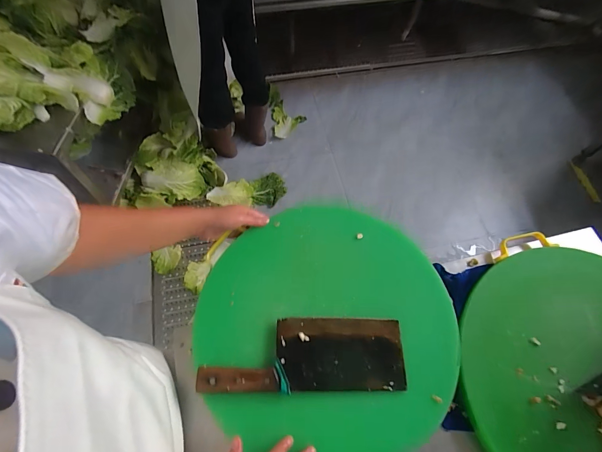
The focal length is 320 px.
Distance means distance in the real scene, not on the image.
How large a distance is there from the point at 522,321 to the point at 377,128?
145.0 cm

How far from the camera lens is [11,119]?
0.923m

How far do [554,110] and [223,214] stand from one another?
1.830 meters

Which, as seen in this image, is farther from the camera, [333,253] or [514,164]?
[514,164]

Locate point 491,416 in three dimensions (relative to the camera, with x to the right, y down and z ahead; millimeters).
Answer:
(290, 290, 492)

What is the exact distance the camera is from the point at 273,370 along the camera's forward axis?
460mm

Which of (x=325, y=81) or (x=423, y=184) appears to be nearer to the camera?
(x=423, y=184)

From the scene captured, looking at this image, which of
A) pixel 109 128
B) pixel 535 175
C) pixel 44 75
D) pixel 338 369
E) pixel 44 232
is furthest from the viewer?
pixel 535 175

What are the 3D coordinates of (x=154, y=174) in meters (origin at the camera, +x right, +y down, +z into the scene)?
(-0.688, -0.242, 1.525)

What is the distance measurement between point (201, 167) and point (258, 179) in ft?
0.931

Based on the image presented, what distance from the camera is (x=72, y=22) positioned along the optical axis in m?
1.136

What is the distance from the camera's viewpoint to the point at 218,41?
4.261 feet

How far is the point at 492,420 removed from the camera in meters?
0.490

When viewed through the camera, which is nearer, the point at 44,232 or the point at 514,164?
the point at 44,232

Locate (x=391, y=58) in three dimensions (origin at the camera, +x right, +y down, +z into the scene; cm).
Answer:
(56.9, -105.4, 204.0)

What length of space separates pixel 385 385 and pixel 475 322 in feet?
0.648

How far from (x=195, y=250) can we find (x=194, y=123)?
1.880 ft

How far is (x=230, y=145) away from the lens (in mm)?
1548

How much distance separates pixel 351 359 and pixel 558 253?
0.426 metres

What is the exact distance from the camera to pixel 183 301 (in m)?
1.391

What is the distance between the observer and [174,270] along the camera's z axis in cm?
142.2

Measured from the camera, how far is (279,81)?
1.991 m

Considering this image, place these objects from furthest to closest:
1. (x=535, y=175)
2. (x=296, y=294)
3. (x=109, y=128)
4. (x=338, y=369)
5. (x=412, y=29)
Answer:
(x=412, y=29), (x=535, y=175), (x=109, y=128), (x=296, y=294), (x=338, y=369)
